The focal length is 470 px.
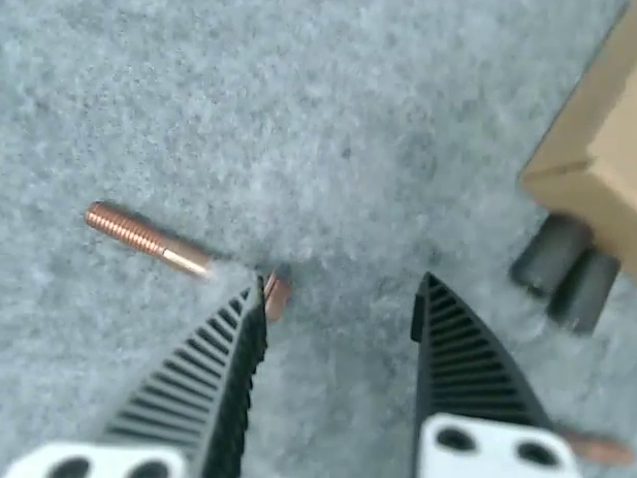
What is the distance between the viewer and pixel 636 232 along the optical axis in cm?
16.8

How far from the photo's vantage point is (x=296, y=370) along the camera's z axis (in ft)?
0.56

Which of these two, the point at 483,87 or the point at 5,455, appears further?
the point at 483,87

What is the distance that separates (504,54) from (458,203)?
6.7cm

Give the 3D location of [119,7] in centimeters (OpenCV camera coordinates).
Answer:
(-7.2, -8.4, 17.0)

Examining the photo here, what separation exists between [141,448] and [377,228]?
123 millimetres

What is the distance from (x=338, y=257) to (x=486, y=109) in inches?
3.43

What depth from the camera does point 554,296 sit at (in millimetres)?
188

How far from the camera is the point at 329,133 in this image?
18.0cm

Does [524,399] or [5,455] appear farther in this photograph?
[5,455]

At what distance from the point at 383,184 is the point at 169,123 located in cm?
8.3

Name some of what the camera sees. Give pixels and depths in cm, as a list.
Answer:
- slim copper-coloured threaded bolt (149,240): 16.1 cm
- grey felt worktop (329,115): 18.0 cm
- open brown cardboard box (598,146): 15.8 cm

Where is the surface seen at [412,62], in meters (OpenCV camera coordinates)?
(0.038, -0.071, 0.188)

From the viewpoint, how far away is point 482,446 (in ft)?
0.24

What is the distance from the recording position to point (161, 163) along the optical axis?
168 mm

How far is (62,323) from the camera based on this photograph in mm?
159

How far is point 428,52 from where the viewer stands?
0.622ft

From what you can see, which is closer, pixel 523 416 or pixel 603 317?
pixel 523 416
